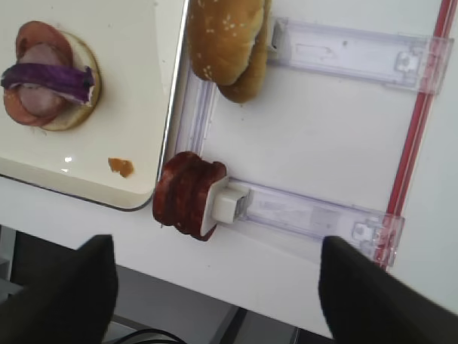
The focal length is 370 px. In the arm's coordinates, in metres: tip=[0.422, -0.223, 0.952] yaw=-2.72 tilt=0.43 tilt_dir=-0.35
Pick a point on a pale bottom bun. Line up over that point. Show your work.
Pale bottom bun: at (75, 115)
Where the gripper would land: (289, 184)
Offset right in the picture ≈ -0.187 m
Offset up in the picture ≈ 0.055 m
Picture right, in the arm's axes = (cos(yaw), sin(yaw)) = (cos(-2.72), sin(-2.72)) = (-0.912, -0.409)
Picture up, in the arm's axes = (-sin(yaw), cos(yaw)) = (0.409, -0.912)
Move = offset right × picture right + offset up × picture up = -0.187 × (-0.912, -0.409) + 0.055 × (0.409, -0.912) = (0.193, 0.026) m
New position = tip + move = (0.422, -0.223) + (0.193, 0.026) = (0.615, -0.197) m
Length of the move = √(0.193² + 0.026²) = 0.195 m
Lined up already (within 0.02 m)? 0.195 ≥ 0.02, so no
